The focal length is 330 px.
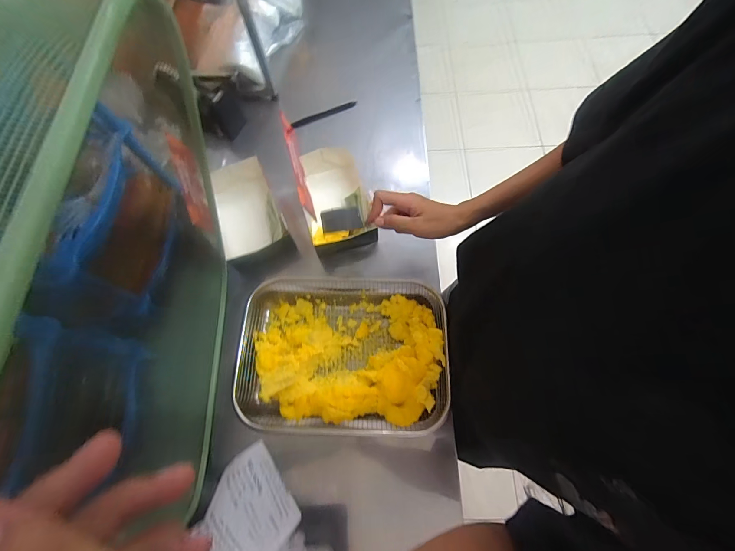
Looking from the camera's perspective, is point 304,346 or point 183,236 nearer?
point 304,346

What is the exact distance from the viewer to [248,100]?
69.0 centimetres

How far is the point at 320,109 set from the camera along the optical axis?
28.27 inches

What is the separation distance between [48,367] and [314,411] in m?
0.304

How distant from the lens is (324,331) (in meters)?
0.510

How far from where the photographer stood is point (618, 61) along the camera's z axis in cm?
163.9

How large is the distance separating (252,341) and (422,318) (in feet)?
0.831

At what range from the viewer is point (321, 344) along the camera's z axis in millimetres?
494

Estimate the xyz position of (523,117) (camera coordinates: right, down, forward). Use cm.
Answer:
(77.7, -78.4, 162.3)

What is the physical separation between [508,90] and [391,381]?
174.6 centimetres

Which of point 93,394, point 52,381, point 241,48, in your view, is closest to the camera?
point 52,381

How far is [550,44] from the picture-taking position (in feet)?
5.610

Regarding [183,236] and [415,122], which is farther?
[415,122]

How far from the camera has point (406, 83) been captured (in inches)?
27.34

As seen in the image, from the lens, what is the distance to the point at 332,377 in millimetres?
491

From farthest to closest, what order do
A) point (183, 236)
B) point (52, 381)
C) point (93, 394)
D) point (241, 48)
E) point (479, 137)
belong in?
1. point (479, 137)
2. point (241, 48)
3. point (183, 236)
4. point (93, 394)
5. point (52, 381)

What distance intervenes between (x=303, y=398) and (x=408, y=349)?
0.162 metres

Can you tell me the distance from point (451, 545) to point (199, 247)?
57.6cm

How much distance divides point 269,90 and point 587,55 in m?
1.795

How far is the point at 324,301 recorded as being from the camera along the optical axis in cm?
52.6

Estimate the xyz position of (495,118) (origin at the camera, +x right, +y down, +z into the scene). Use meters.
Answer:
(0.635, -0.780, 1.623)

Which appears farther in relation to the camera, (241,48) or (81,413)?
(241,48)

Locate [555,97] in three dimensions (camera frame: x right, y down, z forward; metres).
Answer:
(0.934, -0.884, 1.621)
